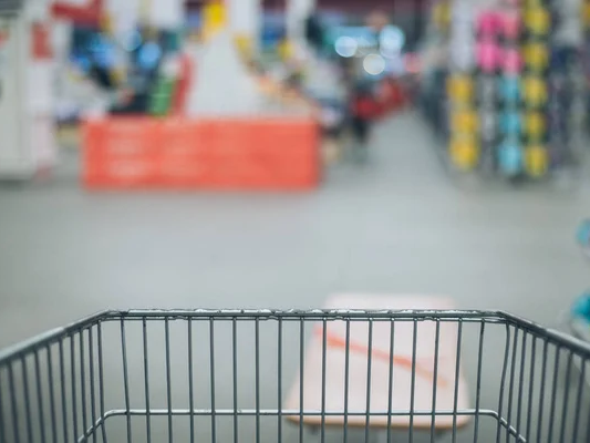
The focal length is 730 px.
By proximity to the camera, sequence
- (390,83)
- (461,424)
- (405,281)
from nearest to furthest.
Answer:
(461,424) < (405,281) < (390,83)

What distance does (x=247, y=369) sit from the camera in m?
3.71

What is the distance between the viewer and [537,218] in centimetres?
756

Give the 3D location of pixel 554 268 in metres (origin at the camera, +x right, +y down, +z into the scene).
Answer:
(2.01, 0.37, 5.63)

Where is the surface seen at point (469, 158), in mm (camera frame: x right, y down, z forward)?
(2353, -841, 9785)

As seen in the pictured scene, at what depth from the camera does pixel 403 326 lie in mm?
2912

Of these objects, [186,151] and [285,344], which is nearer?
[285,344]

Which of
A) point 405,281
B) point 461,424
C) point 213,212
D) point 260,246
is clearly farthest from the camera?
point 213,212

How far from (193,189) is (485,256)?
14.3ft

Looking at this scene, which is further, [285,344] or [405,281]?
[405,281]

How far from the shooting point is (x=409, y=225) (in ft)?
23.9

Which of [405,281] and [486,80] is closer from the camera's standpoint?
[405,281]

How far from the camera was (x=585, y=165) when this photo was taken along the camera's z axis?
1166 centimetres

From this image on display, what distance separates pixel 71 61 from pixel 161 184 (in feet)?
37.5

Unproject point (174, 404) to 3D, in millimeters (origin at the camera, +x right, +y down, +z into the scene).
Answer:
(-527, 800, 3202)

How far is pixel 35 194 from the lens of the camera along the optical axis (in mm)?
9062

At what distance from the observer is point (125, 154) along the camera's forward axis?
9.37 m

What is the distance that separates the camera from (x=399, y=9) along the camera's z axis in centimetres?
3028

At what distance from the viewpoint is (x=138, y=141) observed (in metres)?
9.32

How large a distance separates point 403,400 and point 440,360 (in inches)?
12.5

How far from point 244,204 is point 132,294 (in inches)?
135

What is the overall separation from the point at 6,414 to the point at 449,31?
39.5 ft

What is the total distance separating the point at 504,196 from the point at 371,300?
6.14m
